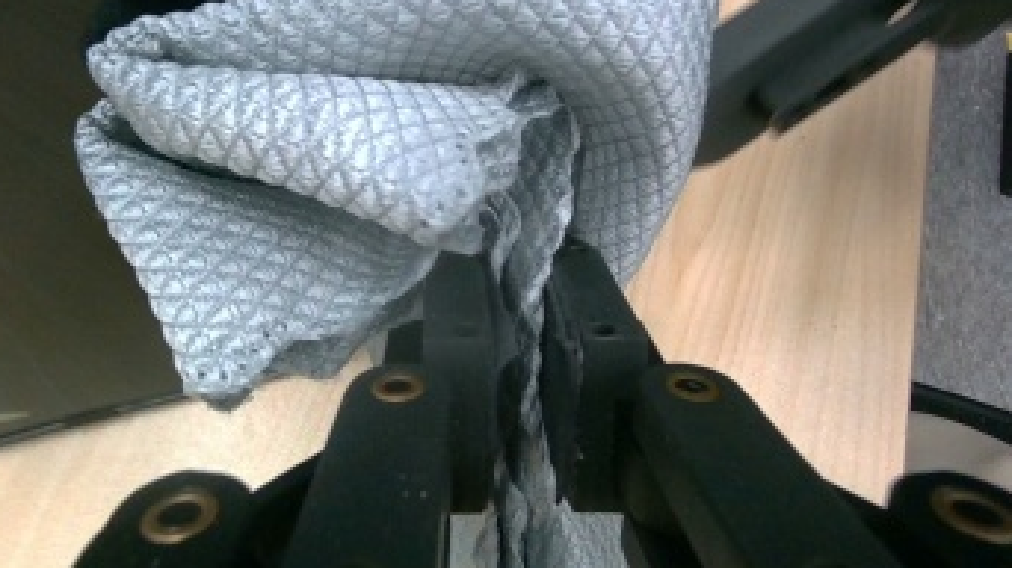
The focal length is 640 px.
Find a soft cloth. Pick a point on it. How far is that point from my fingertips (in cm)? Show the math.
Where the fingertips would meet: at (501, 288), depth ≈ 11.4 cm
Soft cloth: at (380, 116), depth ≈ 7.3 cm
Ahead = object depth − fingertip depth = 7.3 − 11.4 = -4.1 cm
Right of the fingertips ≈ -1.7 cm
Down from the fingertips ≈ -2.2 cm
Total distance = √(ahead² + right² + down²) = √((-4.1)² + (-1.7)² + (-2.2)²) = 5.0 cm
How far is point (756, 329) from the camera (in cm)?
18.1
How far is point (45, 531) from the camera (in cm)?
15.1
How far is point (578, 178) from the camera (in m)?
0.09
